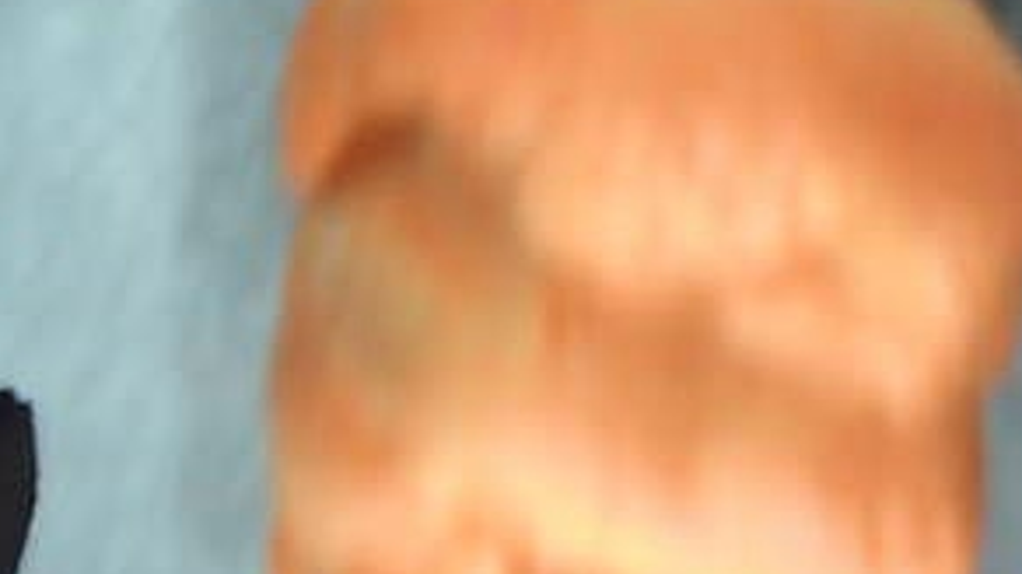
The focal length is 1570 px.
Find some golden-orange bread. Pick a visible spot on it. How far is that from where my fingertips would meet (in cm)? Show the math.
Where the fingertips would meet: at (558, 437), depth ~ 12.3 cm
Golden-orange bread: at (677, 183), depth ~ 10.2 cm
Ahead = object depth - fingertip depth = 10.2 - 12.3 = -2.1 cm
Right of the fingertips ~ 0.7 cm
Down from the fingertips ~ -2.2 cm
Distance = sqrt(ahead**2 + right**2 + down**2) = sqrt((-2.1)**2 + 0.7**2 + (-2.2)**2) = 3.1 cm
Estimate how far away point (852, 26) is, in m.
0.106
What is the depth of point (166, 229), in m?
0.152
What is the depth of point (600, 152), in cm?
10.3
